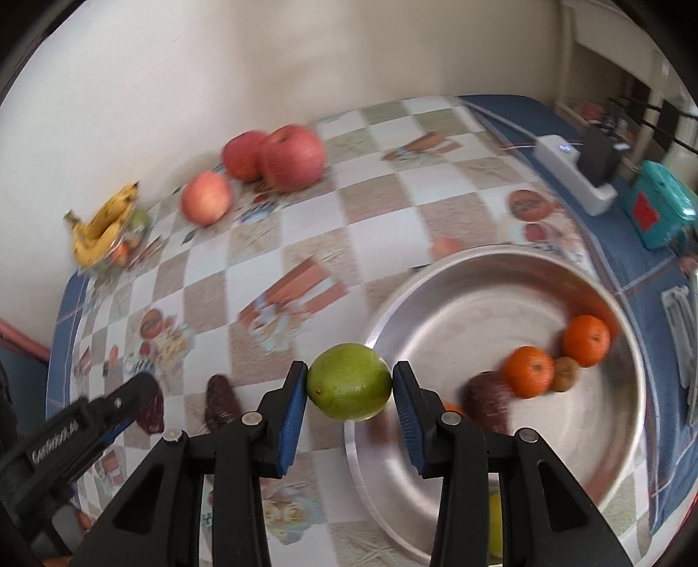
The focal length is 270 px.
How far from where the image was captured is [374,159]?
0.966 ft

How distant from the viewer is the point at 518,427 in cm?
14.9

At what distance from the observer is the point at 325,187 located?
0.286 meters

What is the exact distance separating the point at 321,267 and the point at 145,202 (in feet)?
1.479

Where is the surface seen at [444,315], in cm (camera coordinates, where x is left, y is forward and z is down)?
(-7.3, 19.3, 1.2)

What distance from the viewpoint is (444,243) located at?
21.7 centimetres

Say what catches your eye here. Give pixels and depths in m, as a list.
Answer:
- green fruit (349, 382): 0.107 m

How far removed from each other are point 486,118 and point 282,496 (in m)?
0.510

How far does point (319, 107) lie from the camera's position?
0.347m

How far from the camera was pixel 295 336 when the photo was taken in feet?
0.720

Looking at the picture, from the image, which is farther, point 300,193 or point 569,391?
point 300,193

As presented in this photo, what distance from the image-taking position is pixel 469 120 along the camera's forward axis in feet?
0.946

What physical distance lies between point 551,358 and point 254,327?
0.832 ft

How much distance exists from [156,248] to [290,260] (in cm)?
26.9

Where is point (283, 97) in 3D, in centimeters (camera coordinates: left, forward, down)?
(9.9, 31.9, -31.5)

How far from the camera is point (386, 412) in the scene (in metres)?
0.174

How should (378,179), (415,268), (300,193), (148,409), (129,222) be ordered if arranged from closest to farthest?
(148,409), (415,268), (378,179), (300,193), (129,222)

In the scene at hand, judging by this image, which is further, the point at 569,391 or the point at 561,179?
the point at 561,179
